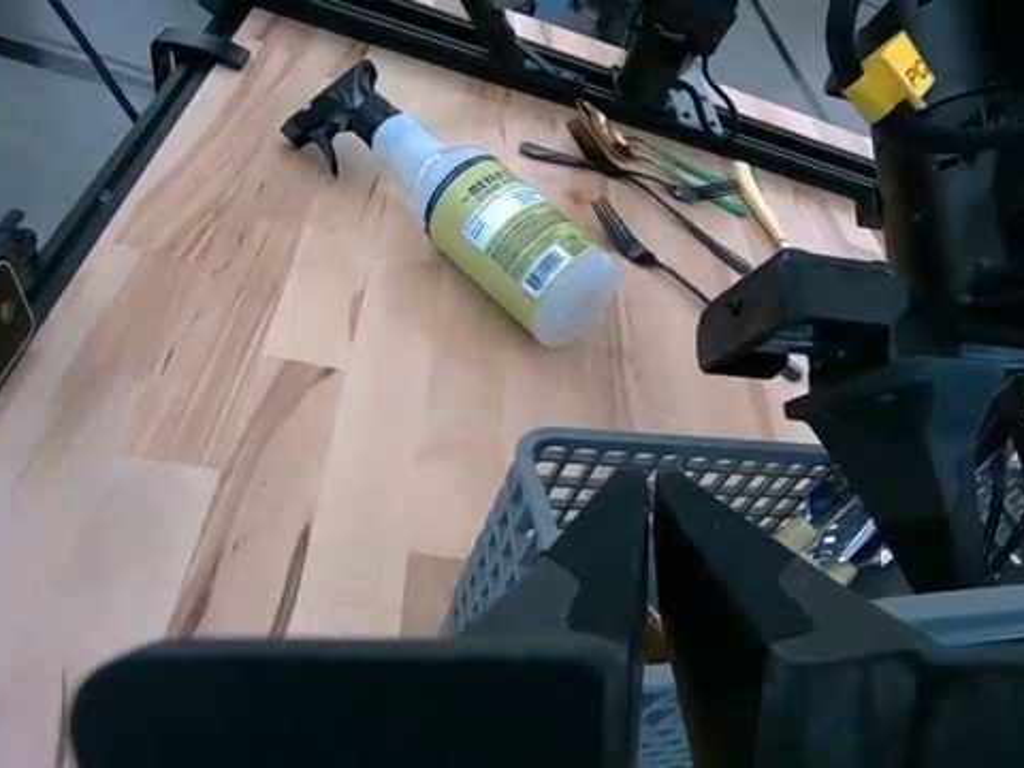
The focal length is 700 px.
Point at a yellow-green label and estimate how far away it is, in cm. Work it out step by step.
Pixel: (502, 233)
Edges: (468, 273), (541, 195)
Apparent span = sqrt((541 - 468)**2 + (273 - 195)**2) = 107 px
Actual span ~ 6.5 cm
Distance = focal length * actual span / apparent span = 700 * 6.5 / 107 = 42.5 cm
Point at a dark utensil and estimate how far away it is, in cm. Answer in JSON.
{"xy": [630, 246], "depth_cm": 53.6}
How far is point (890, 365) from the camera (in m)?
0.187
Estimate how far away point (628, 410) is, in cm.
43.0
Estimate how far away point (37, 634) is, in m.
0.248
